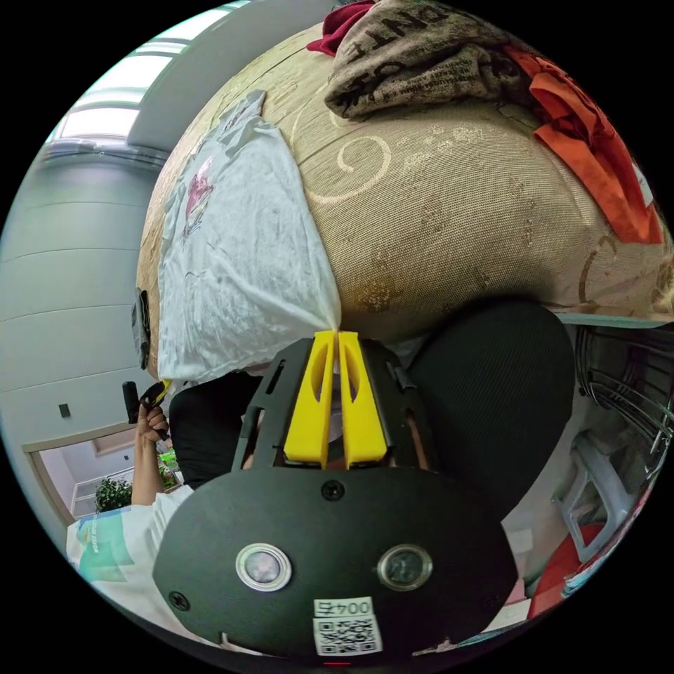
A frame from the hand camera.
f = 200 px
In the real scene, the point at (251,199) and the point at (427,257) are separated by 31.4 centimetres, point to point.
In the real scene, the point at (388,212) and the point at (190,282) are separated by 49.0 centimetres, point to point.
In the real scene, the point at (351,259) and the point at (388,251) are separated by 4.3 centimetres, point to point.
